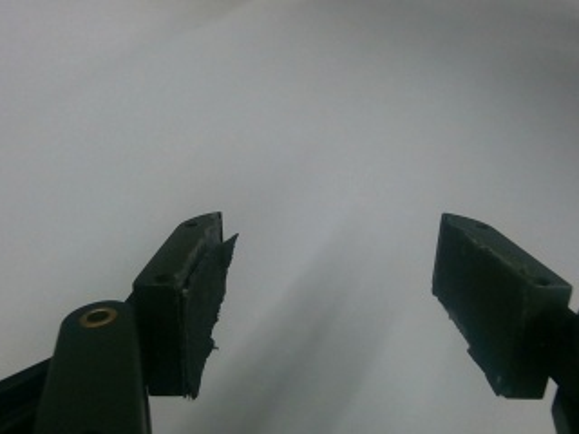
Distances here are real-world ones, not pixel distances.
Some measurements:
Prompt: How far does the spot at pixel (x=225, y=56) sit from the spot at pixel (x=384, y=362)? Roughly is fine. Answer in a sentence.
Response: The segment joining the spot at pixel (x=384, y=362) and the spot at pixel (x=225, y=56) has a length of 8 inches.

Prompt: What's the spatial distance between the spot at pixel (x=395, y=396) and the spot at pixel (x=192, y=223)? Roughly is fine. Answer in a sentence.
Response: Taking depth into account, the spot at pixel (x=395, y=396) and the spot at pixel (x=192, y=223) are 4 inches apart.

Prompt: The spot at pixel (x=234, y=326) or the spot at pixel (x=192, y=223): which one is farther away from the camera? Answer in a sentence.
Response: Out of the spot at pixel (x=234, y=326) and the spot at pixel (x=192, y=223), the one further from the camera is the spot at pixel (x=234, y=326).

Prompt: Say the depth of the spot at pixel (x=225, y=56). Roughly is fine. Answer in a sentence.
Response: The distance between the lens and the spot at pixel (x=225, y=56) is 10 inches.

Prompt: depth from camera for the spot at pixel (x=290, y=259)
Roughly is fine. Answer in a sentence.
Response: From the lens, the spot at pixel (x=290, y=259) is about 7 inches away.

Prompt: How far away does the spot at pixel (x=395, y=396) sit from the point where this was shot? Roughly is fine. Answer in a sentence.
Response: Looking through the camera, the spot at pixel (x=395, y=396) is about 6 inches away.

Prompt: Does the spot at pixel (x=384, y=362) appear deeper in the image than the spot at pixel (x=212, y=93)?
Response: no

